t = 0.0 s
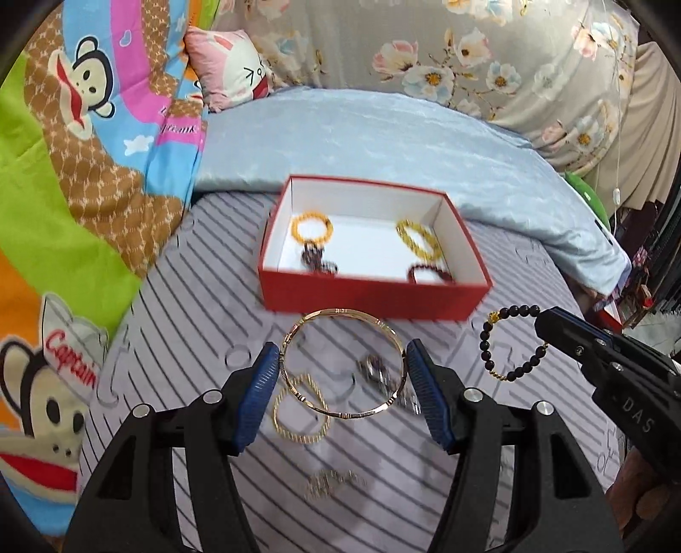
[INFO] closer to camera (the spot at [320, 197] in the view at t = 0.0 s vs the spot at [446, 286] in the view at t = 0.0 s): the spot at [446, 286] in the view at t = 0.0 s
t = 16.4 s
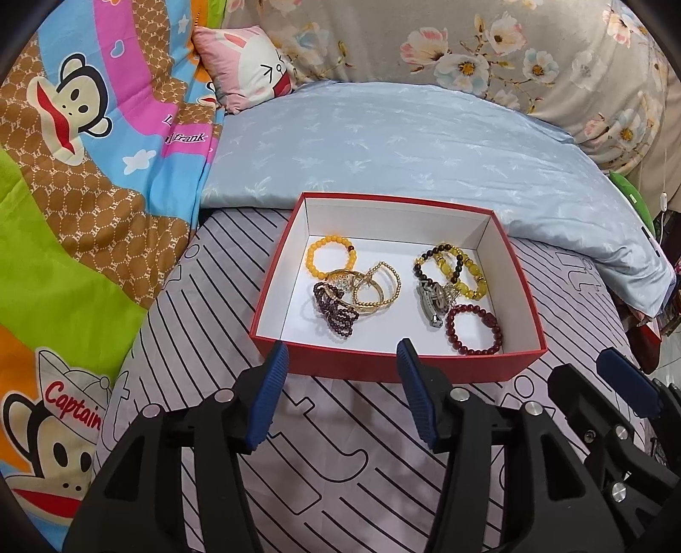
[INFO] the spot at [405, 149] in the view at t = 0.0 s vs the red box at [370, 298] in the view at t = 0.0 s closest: the red box at [370, 298] in the view at t = 0.0 s
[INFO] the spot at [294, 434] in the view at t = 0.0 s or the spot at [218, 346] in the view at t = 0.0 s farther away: the spot at [218, 346] in the view at t = 0.0 s
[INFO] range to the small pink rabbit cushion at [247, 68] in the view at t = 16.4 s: 579 mm
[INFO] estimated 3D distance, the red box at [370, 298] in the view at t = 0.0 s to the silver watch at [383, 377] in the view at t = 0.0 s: 75 mm
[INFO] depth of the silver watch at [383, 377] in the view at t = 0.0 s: 225 mm
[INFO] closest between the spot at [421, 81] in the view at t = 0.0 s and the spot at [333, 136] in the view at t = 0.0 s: the spot at [333, 136] in the view at t = 0.0 s
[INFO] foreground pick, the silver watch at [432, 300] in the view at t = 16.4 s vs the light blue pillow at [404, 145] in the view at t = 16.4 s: the silver watch
